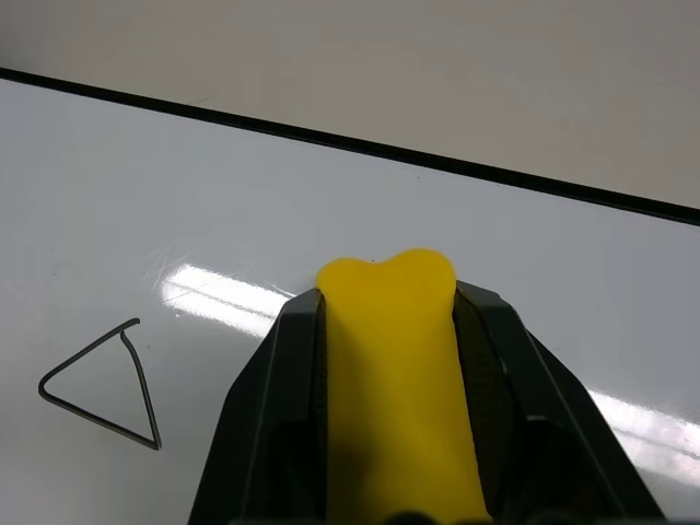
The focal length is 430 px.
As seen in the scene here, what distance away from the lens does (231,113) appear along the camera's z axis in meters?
0.160

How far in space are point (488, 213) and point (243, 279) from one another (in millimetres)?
74

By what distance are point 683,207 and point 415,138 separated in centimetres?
8.3

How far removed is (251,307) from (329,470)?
5.8 centimetres

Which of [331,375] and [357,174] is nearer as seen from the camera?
[331,375]

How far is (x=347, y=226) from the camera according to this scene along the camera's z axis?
13.0 cm

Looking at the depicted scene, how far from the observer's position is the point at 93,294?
0.134 meters

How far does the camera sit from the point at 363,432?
0.082 metres

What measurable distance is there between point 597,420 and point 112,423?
0.118 meters

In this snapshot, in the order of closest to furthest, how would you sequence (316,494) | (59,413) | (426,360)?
(316,494) < (426,360) < (59,413)

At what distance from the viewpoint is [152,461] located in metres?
0.114

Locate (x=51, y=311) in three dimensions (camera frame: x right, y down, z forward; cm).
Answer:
(-9.2, 1.6, 13.4)

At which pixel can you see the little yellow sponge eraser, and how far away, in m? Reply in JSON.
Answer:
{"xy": [401, 373], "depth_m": 0.086}

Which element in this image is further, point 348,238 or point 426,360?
point 348,238

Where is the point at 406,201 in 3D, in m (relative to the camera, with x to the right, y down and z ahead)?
(0.018, -0.018, 0.129)

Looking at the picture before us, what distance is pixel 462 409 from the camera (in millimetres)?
83

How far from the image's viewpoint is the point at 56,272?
139 millimetres

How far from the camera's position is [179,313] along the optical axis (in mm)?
128
